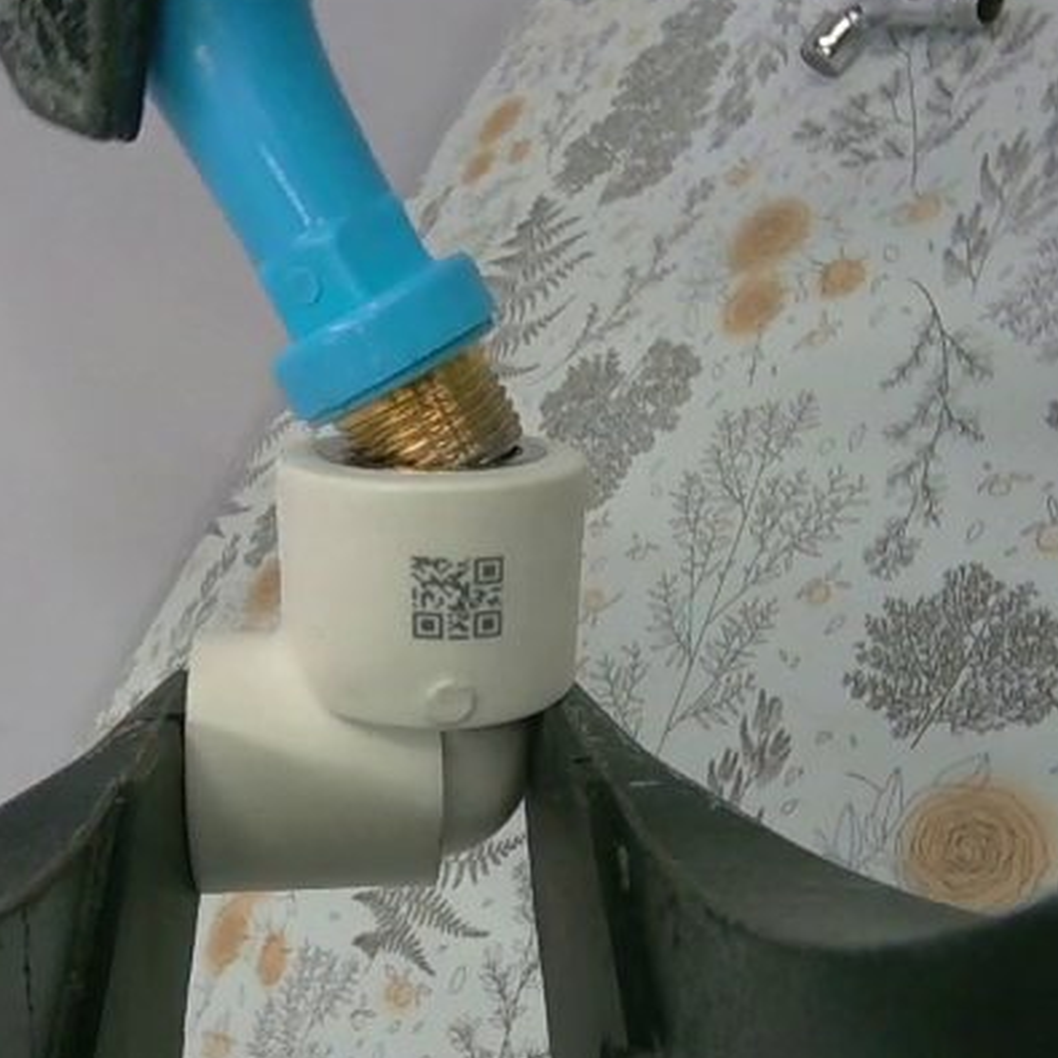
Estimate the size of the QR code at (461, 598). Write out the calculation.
Real span ≈ 1.0 cm
Endpoints: (411, 598), (502, 598)
Span in the image = 502 - 411 = 91 px
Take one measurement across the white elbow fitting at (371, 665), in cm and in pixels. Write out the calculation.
Real span ≈ 4.6 cm
Endpoints: (191, 665), (574, 665)
Span in the image = 574 - 191 = 383 px
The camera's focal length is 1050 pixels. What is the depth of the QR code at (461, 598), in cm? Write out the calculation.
Distance = focal length × real span / span in the image = 1050 × 1.0 / 91 = 11.5 cm
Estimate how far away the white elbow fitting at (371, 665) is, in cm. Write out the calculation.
Distance = focal length × real span / span in the image = 1050 × 4.6 / 383 = 12.6 cm
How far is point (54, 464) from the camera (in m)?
0.661
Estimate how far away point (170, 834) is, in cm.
10.9
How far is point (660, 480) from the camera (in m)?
0.439
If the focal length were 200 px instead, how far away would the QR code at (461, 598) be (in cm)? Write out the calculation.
Distance = focal length × real span / span in the image = 200 × 1.0 / 91 = 2.2 cm
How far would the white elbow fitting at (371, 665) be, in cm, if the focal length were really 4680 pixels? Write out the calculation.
Distance = focal length × real span / span in the image = 4680 × 4.6 / 383 = 56.2 cm
